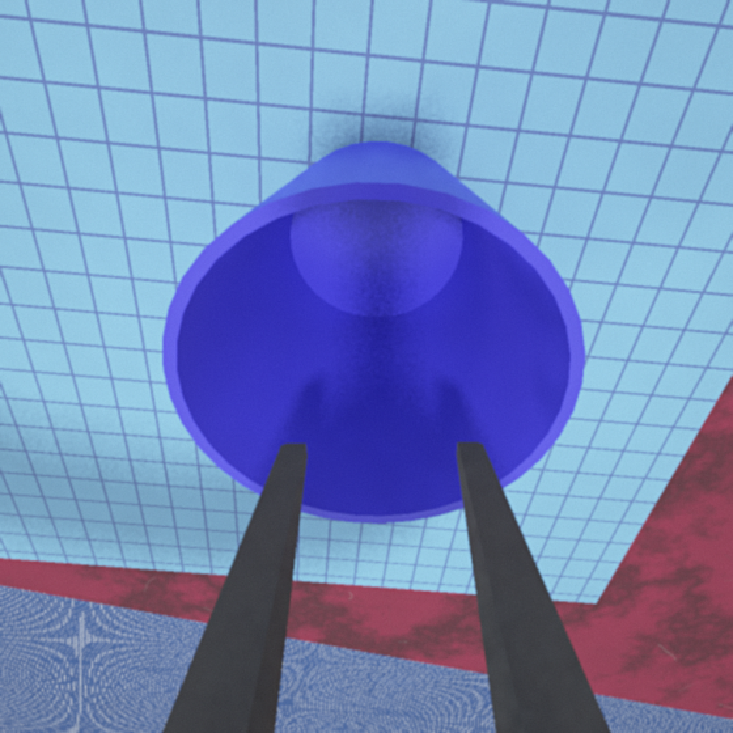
The cup at (373, 338) to the spot at (542, 25), how far (millimetres)? Roughly is fine. Tell me briefly. Answer: 105 mm or so.
which is deeper the cup at (373, 338) or the spot at (526, 313)
Tell me briefly. Answer: The cup at (373, 338), by depth.
How far does the spot at (11, 101) lie from the point of view of this shot (millimetres)? Roughly is fine. Tell me briefly. Answer: The camera is 168 mm from the spot at (11, 101).
Looking at this photo, what's the depth of the spot at (415, 231) (millimetres)? Roughly is fine. Tell me briefly. Answer: 185 mm.
How much is the distance from the spot at (526, 313) to the spot at (715, 20) (millimetres)? Roughly is fine. Tell me briefly. Answer: ~100 mm
The spot at (403, 580) is how far from the camera (millimetres)? Roughly is fine. Tell me briefly. Answer: 308 mm from the camera.
